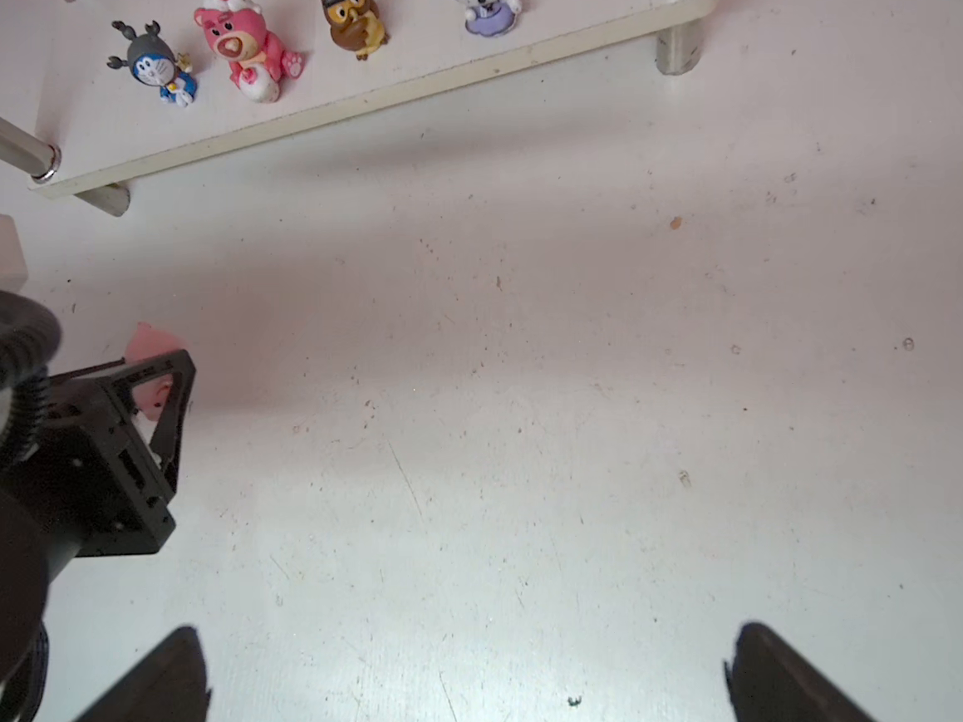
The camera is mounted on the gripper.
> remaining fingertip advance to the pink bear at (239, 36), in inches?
12.3 in
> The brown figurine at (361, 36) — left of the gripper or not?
Yes
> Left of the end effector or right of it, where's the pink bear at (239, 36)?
Left
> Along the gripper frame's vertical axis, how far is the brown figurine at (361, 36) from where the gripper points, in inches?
Up by 3.5 in
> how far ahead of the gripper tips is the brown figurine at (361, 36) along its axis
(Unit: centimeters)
31.0 cm
